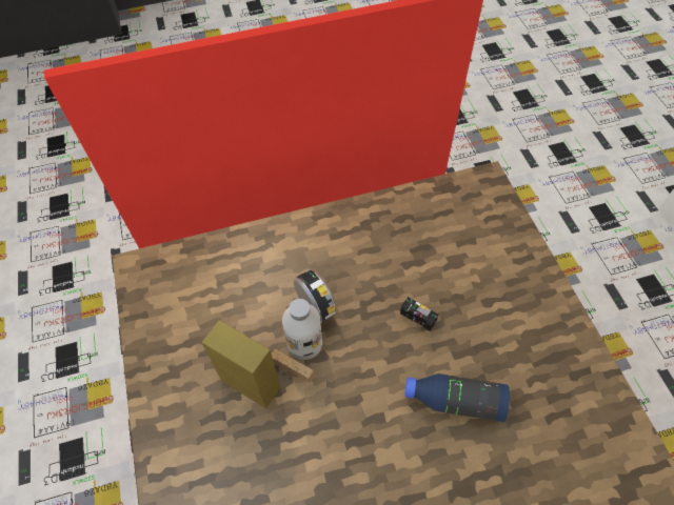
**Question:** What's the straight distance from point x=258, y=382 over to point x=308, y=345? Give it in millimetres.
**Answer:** 115 mm

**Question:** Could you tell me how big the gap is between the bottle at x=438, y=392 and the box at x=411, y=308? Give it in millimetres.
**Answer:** 84 mm

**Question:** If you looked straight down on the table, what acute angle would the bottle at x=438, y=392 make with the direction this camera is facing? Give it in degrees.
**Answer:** 79°

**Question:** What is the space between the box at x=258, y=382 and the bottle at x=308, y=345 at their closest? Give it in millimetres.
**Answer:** 53 mm

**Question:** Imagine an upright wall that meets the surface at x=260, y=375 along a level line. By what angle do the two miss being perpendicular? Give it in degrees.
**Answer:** 90°

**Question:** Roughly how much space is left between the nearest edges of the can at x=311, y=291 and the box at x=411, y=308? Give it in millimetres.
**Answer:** 107 mm

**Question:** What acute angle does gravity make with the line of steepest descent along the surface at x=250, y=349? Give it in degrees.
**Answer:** 90°

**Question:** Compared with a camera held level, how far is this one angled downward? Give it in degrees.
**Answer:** 58°

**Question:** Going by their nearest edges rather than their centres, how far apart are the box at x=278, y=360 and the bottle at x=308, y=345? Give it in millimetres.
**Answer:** 9 mm

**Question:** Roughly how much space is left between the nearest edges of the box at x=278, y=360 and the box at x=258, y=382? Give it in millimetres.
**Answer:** 28 mm

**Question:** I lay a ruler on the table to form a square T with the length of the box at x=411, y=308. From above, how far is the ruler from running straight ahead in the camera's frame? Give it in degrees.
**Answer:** 35°

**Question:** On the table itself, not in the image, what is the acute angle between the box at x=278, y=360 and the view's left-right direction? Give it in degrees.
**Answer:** 30°

